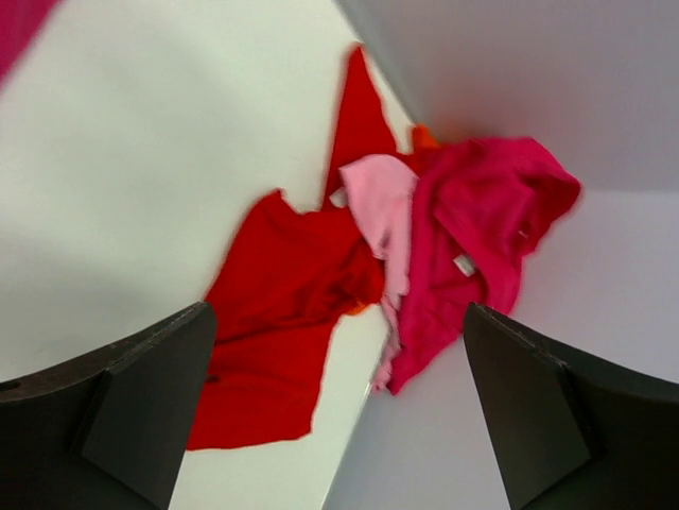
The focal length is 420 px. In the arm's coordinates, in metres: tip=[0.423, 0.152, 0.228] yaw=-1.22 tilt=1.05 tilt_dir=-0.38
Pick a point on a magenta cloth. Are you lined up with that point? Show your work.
Magenta cloth: at (489, 197)
Going straight down, the gripper lands at: (103, 252)
Offset right in the image ≈ 0.351 m
Offset up in the image ≈ 0.031 m
Image right, in the arm's axes = (cos(yaw), sin(yaw)) = (cos(-1.22), sin(-1.22)) = (0.344, -0.939)
Image up, in the arm's axes = (-sin(yaw), cos(yaw)) = (0.939, 0.344)
Move = offset right · image right + offset up · image up = 0.351 · (0.344, -0.939) + 0.031 · (0.939, 0.344) = (0.150, -0.319) m
Goal = tip + move = (0.423, 0.152) + (0.150, -0.319) = (0.573, -0.167) m
Distance to move = √(0.150² + (-0.319)²) = 0.353 m
Lined up (within 0.02 m)? 0.353 ≥ 0.02, so no
